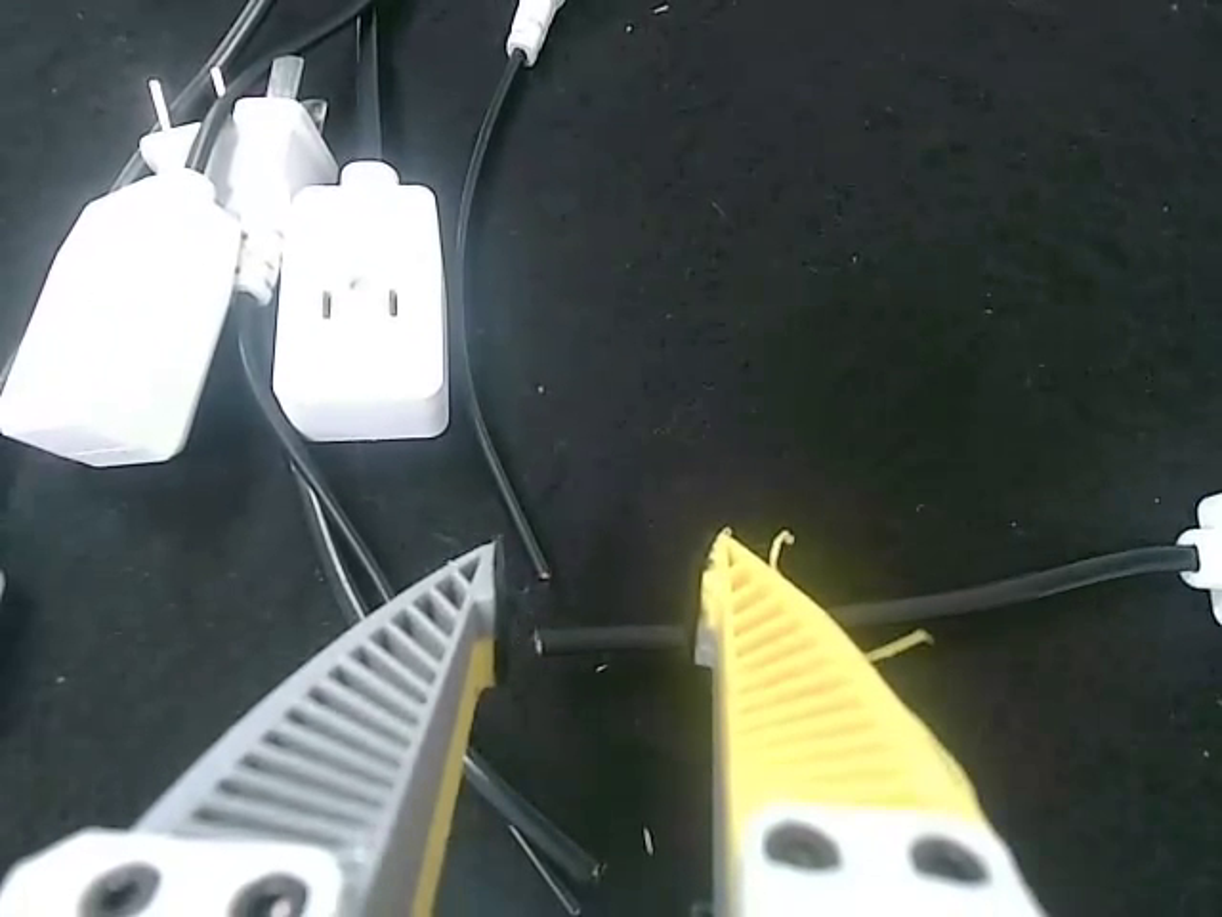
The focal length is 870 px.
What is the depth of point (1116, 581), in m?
0.179
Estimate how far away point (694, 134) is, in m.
0.218
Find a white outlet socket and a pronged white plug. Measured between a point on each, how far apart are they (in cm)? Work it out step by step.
White outlet socket: at (365, 295), depth ≈ 16.4 cm
Pronged white plug: at (121, 325), depth ≈ 15.3 cm
Gap across the image ≈ 4.0 cm
Depth gap = 16.4 - 15.3 = 1.1 cm
Distance = √(gap across the image² + depth gap²) = √(4.0² + 1.1²) = 4.1 cm
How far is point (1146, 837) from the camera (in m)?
0.159
